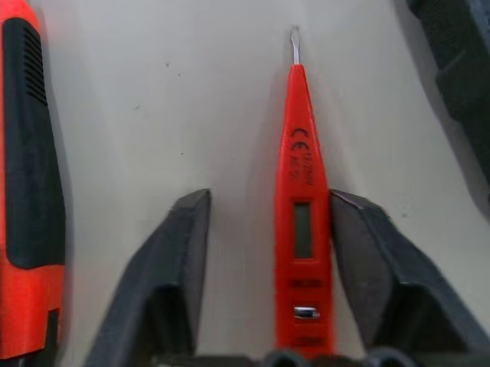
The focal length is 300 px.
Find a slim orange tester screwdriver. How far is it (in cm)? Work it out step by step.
Location: (303, 261)
Edge pixels: (275, 192), (327, 192)
Span in pixels = 327 − 275 = 52 px
Actual span ≈ 1.6 cm
Distance = focal length × actual span ÷ span in pixels = 300 × 1.6 ÷ 52 = 9.2 cm
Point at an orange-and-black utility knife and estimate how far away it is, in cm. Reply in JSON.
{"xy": [31, 194], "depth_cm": 9.3}
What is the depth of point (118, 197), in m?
0.106
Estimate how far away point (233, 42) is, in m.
0.113
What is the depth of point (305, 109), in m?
0.097
